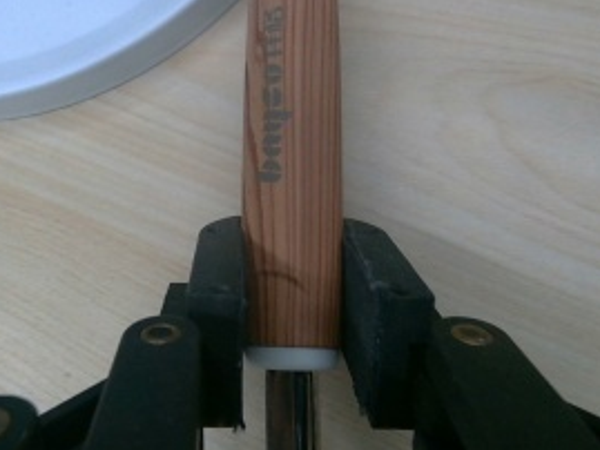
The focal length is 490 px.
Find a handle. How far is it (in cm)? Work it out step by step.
Position in the image: (291, 96)
Endpoints: (244, 164), (340, 164)
Size in pixels = 340 − 244 = 96 px
Physical size ≈ 1.7 cm
Distance = focal length × physical size ÷ size in pixels = 490 × 1.7 ÷ 96 = 8.7 cm
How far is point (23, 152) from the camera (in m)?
0.146
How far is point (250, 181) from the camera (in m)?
0.087
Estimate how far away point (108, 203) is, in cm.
13.6
